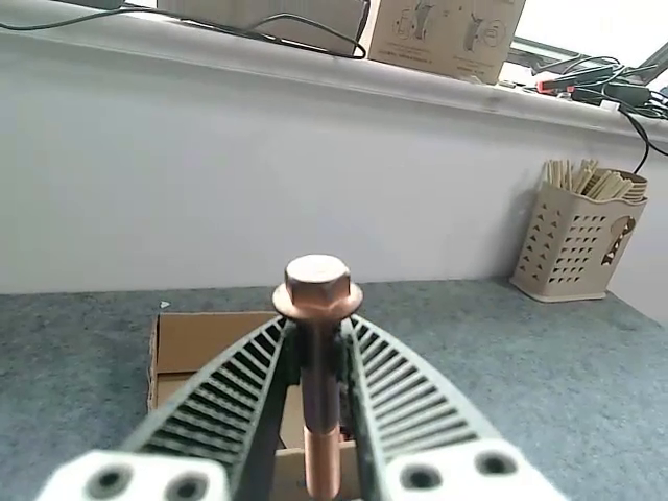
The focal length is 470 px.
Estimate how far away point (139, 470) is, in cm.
7.3
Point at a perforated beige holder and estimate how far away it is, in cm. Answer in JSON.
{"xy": [573, 242], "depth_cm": 65.6}
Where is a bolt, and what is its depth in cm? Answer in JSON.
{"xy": [316, 344], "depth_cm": 11.7}
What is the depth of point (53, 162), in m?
0.428
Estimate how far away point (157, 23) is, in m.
0.378
